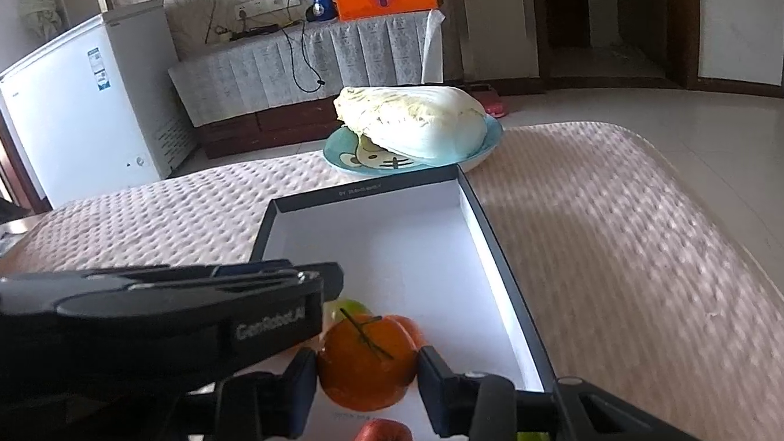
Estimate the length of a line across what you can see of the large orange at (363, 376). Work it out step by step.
Real size ~ 3.2 cm
Edges: (354, 411), (380, 316)
Size in the image = sqrt((380 - 354)**2 + (411 - 316)**2) = 98 px
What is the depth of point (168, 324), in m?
0.088
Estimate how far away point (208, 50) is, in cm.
179.7
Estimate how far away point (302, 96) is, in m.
1.751
